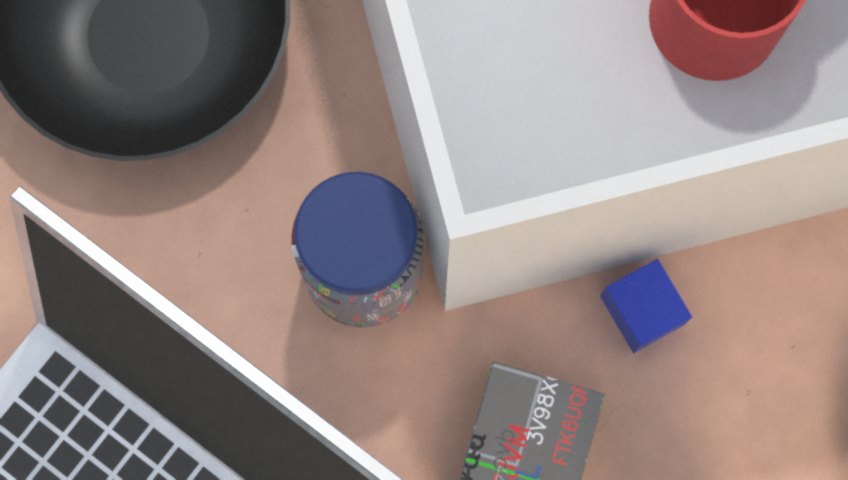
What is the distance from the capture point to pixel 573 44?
40.41 inches

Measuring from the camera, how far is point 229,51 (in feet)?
3.353

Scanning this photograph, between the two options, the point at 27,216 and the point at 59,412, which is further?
the point at 59,412

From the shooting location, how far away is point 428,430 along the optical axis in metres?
0.981

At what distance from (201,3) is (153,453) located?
11.20 inches

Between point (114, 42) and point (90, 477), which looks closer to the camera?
point (90, 477)

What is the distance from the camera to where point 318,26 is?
3.386ft

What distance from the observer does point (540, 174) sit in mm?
1010

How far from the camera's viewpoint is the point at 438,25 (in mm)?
1029

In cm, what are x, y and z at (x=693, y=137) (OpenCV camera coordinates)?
(16.8, -6.4, 101.4)

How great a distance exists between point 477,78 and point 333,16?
0.329ft

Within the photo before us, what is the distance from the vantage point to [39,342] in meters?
0.980

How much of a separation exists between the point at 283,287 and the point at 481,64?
187 mm

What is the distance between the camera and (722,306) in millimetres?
996

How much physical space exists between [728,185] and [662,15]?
189 millimetres

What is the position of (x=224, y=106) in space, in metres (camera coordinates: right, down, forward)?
(-0.123, -0.082, 1.001)

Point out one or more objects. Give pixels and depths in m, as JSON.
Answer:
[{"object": "block", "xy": [645, 305], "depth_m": 0.962}]
